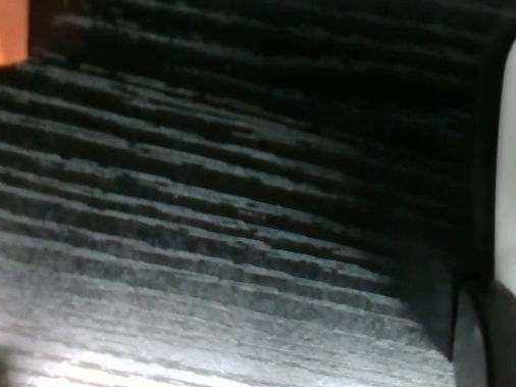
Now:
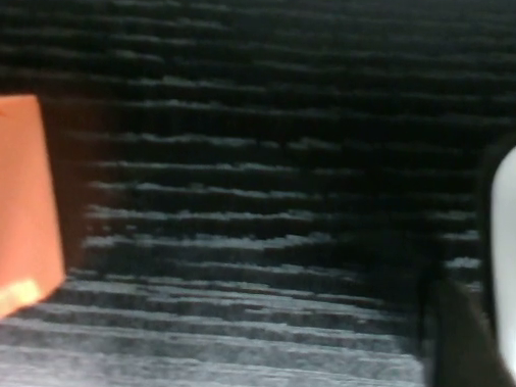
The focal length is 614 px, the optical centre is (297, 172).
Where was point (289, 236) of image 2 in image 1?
[295, 54]
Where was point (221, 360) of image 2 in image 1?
[199, 185]
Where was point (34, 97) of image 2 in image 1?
out of view
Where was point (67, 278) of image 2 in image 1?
[29, 59]
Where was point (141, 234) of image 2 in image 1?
[126, 21]
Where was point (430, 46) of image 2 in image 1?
out of view
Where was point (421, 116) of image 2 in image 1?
out of view
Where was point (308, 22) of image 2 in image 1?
out of view
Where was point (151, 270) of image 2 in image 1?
[133, 66]
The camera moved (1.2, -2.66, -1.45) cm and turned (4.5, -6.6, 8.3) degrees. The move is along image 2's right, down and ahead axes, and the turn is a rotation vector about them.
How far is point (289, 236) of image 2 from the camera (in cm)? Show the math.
Same point in image 1: (295, 54)
Lens distortion: small
Without the rotation = (295, 54) rotated by (-4.5, 6.6, -8.3) degrees = (352, 99)
Shift in y = 99 - 236 = -137 px
Pixels from centre = 99 - 172 = -73 px
Depth = (focal length * move down - pixels from centre * move ahead) / shift = (614 * (-2.66) - (-73) * (-1.45)) / (-137) = (-1633.24 - 105.85) / (-137) = -1739.09 / (-137) = 12.7 cm
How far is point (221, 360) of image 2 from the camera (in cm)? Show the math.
Same point in image 1: (199, 185)
Lens distortion: small
Without the rotation = (199, 185) rotated by (-4.5, 6.6, -8.3) degrees = (276, 242)
Shift in y = 242 - 360 = -118 px
Pixels from centre = 242 - 172 = 70 px
Depth = (focal length * move down - pixels from centre * move ahead) / shift = (614 * (-2.66) - 70 * (-1.45)) / (-118) = (-1633.24 - (-101.5)) / (-118) = -1531.74 / (-118) = 13.0 cm
